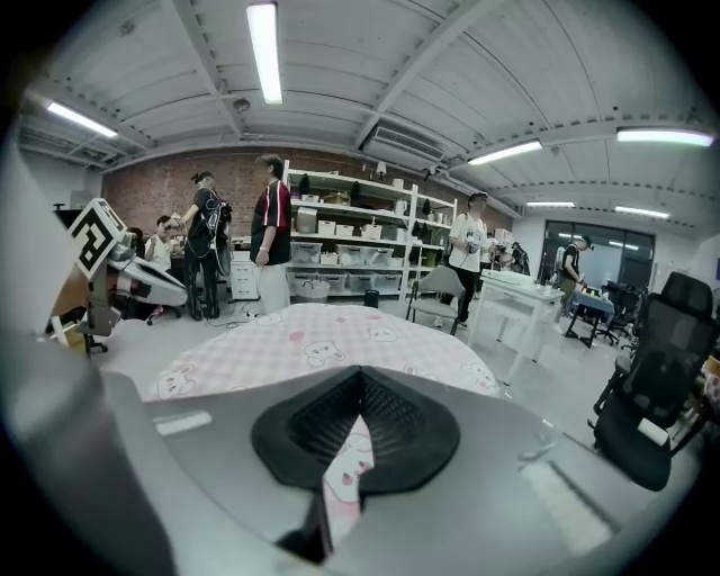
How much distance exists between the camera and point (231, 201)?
7.172 feet

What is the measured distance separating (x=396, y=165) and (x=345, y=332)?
11.087 feet

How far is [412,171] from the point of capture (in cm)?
292.7

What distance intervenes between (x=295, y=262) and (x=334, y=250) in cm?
75.2

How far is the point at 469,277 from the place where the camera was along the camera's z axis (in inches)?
73.49

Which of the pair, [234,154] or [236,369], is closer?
[236,369]

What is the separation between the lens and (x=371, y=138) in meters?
2.117

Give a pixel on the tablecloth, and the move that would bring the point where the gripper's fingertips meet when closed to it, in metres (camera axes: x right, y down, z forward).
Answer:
(315,336), offset (-0.119, 0.087, 0.307)

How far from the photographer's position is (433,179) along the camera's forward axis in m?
3.127

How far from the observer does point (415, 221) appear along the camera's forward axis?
267.6 cm

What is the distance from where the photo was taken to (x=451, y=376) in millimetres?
309

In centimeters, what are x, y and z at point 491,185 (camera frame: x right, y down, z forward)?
(322.6, -248.8, 336.4)

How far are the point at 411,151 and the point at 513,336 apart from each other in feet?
10.207

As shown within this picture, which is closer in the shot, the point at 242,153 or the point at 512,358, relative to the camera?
the point at 512,358

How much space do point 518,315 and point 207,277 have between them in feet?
10.205

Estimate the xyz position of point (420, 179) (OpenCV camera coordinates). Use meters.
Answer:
(1.157, -2.148, 3.115)

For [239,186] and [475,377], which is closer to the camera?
[475,377]

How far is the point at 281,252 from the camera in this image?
1325mm
